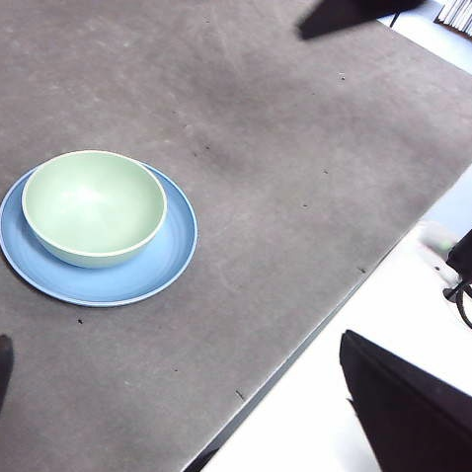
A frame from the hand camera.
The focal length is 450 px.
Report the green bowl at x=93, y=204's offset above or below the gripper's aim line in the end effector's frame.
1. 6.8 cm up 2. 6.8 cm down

2

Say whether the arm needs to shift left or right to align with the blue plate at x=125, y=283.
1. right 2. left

2

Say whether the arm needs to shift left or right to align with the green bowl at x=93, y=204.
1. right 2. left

2

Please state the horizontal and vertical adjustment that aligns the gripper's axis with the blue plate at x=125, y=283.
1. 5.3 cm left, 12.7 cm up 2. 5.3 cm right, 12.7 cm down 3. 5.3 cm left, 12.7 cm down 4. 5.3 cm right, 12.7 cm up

3

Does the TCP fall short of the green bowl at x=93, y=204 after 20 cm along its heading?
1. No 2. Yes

2

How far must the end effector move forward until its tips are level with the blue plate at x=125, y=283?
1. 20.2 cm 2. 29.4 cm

2

